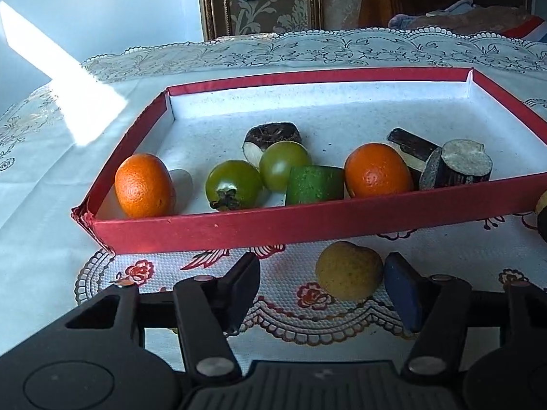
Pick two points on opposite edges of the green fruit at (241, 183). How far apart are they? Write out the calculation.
True size ≈ 3.4 cm
Edges: (205, 187), (262, 182)
Size in the image = √((262 − 205)² + (187 − 182)²) = 57 px
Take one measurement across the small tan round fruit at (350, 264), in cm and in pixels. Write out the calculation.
True size ≈ 2.6 cm
Edges: (340, 299), (357, 245)
Size in the image = √((357 − 340)² + (299 − 245)²) = 57 px
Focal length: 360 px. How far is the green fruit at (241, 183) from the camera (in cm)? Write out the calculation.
Depth = focal length × true size ÷ size in the image = 360 × 3.4 ÷ 57 = 21.5 cm
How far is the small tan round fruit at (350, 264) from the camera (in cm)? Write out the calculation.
Depth = focal length × true size ÷ size in the image = 360 × 2.6 ÷ 57 = 16.4 cm
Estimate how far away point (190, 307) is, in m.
0.083
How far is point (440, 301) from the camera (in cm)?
8.5
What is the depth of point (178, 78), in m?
0.450
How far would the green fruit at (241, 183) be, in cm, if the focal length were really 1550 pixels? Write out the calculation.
Depth = focal length × true size ÷ size in the image = 1550 × 3.4 ÷ 57 = 92.5 cm
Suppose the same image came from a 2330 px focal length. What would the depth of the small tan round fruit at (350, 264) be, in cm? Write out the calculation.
Depth = focal length × true size ÷ size in the image = 2330 × 2.6 ÷ 57 = 106.3 cm
